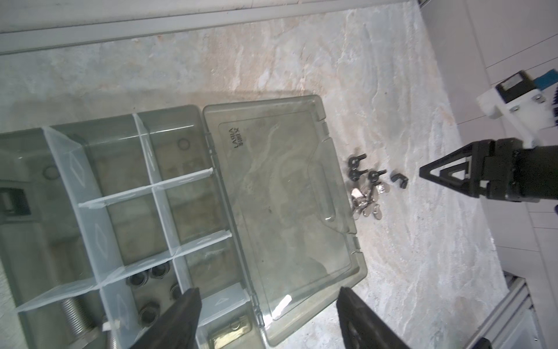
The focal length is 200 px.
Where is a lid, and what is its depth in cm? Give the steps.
Position in the image: (272, 146)
Edges: (259, 101), (318, 312)
Size in pixels = √((318 − 259)² + (312 − 101)²) = 219 px
Real size ≈ 32.0 cm
Depth = focal length × real size ÷ size in pixels = 200 × 32.0 ÷ 219 = 29.2 cm
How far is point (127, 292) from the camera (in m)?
0.221
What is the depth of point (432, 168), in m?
0.308
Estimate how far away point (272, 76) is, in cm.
30.9
